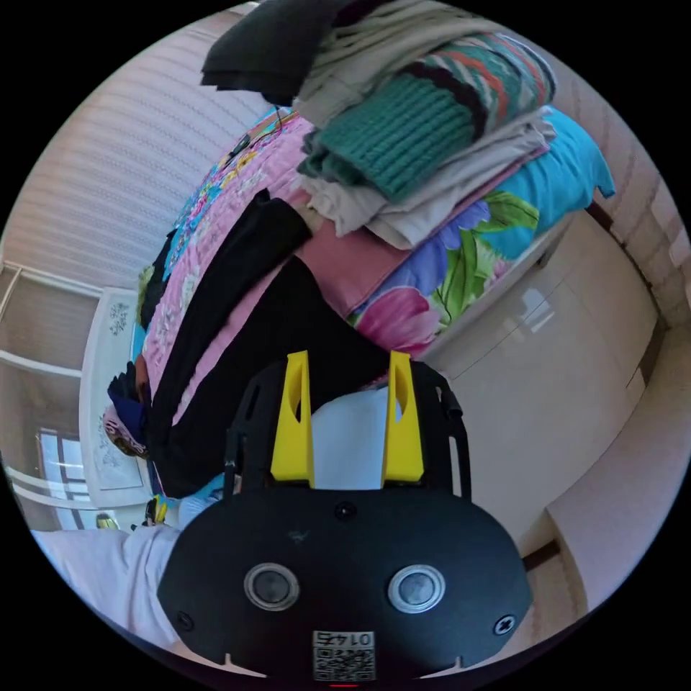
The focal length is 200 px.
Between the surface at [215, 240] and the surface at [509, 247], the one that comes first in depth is the surface at [509, 247].
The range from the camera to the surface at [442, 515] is 4.1 cm.
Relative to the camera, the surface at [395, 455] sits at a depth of 6.4 cm.
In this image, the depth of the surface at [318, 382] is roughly 22.5 cm.
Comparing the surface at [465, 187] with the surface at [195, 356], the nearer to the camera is the surface at [465, 187].
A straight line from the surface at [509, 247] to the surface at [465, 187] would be 8.1 cm long.
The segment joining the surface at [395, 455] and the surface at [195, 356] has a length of 41.4 cm.
